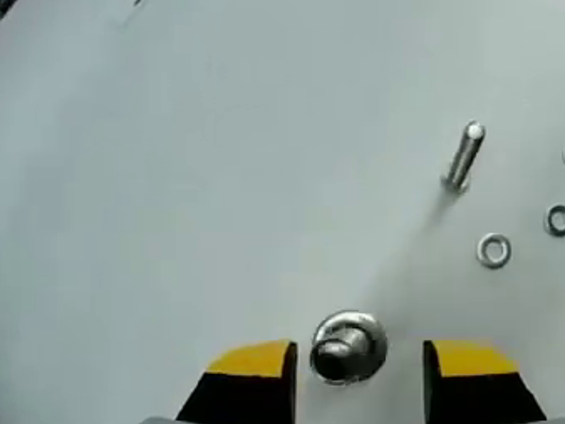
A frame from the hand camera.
### Tell which is farther away: the white table located at column 215, row 79 or pixel column 522, row 250.
white table located at column 215, row 79

### Tell which is farther away: pixel column 416, row 282 or the stud located at column 465, row 158.
pixel column 416, row 282

### Tell which is farther away: pixel column 294, row 103 or pixel column 539, row 274.
pixel column 294, row 103

